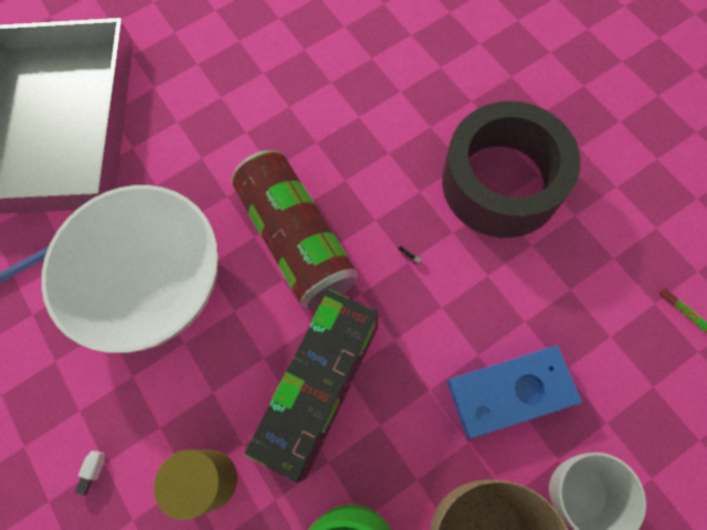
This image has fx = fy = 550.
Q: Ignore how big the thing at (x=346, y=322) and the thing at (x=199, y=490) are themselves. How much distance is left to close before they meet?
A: Approximately 2 centimeters
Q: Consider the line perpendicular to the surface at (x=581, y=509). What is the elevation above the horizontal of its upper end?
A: Approximately 90°
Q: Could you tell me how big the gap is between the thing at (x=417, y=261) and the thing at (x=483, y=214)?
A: Approximately 5 centimeters
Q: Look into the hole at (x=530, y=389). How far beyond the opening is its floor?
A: Approximately 1 centimeter
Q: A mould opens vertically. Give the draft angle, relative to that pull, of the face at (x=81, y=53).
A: Approximately 90°
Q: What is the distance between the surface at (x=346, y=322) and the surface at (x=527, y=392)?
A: Approximately 16 centimeters
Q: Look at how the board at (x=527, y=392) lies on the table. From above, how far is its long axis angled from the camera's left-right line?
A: Approximately 17°
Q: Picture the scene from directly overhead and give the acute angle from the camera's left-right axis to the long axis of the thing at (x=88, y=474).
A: Approximately 74°
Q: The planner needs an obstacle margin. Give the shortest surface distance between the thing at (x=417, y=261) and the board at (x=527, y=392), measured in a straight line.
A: Approximately 10 centimeters
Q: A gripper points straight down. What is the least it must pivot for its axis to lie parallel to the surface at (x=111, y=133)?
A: Approximately 1°
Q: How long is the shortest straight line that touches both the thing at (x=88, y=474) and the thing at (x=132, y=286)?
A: Approximately 8 centimeters
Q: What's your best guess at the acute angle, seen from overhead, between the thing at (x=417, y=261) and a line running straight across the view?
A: Approximately 40°
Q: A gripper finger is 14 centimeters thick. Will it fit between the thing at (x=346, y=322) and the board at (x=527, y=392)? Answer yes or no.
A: No
